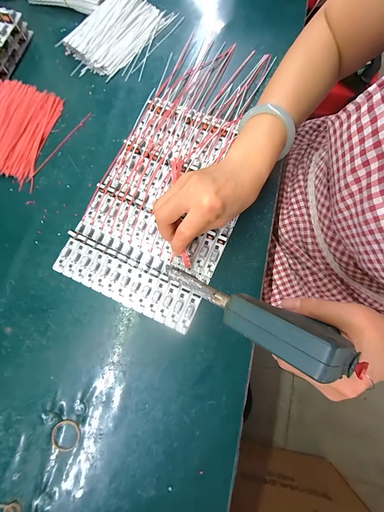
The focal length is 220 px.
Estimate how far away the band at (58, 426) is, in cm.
24.3
